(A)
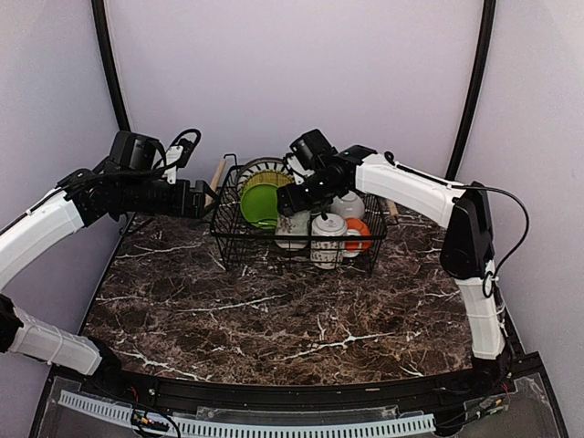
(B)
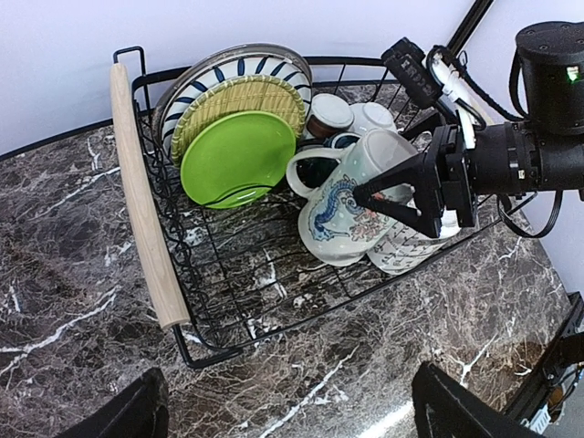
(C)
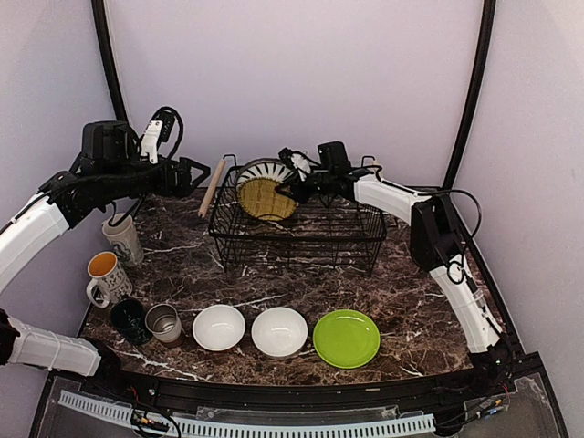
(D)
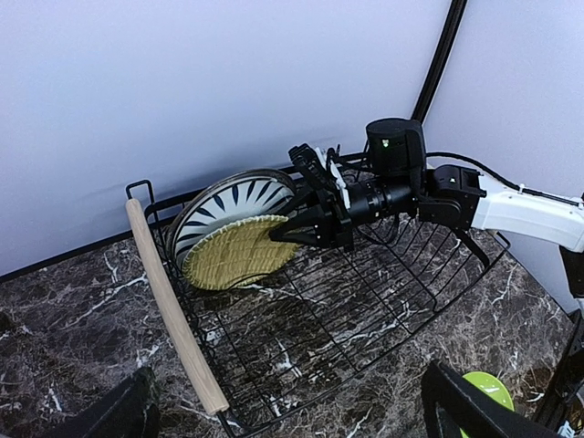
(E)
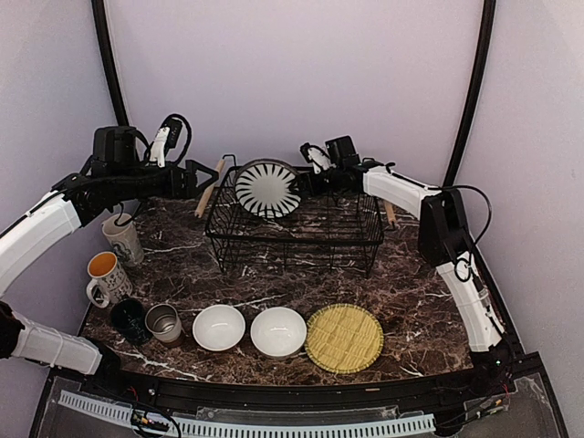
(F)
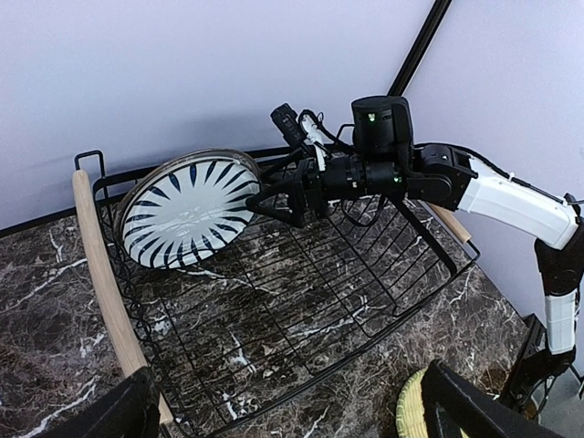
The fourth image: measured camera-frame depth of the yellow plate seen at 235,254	0.440 m.
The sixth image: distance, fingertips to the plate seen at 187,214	0.340 m.
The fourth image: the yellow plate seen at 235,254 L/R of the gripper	Left.
